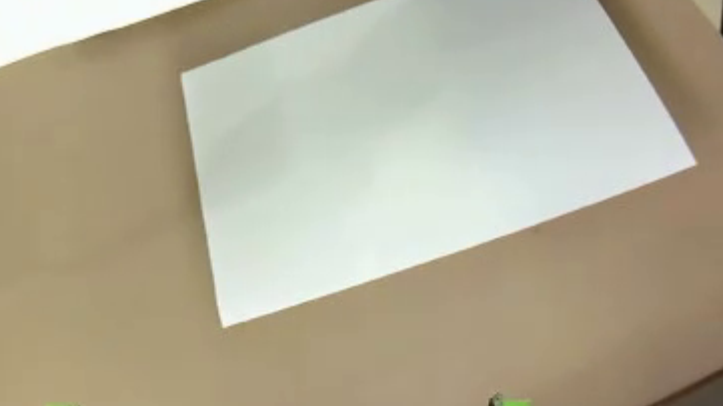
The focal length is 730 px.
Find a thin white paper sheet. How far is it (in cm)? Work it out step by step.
Position in the image: (471, 107)
Opposite edges: (203, 204), (628, 49)
Apparent size = √((628 - 203)² + (204 - 49)²) = 452 px
Actual size ≈ 29.6 cm
Distance from the camera = focal length × actual size / apparent size = 730 × 29.6 / 452 = 47.8 cm
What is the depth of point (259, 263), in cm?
43.7
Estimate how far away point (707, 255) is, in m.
0.35
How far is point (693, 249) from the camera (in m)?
0.35
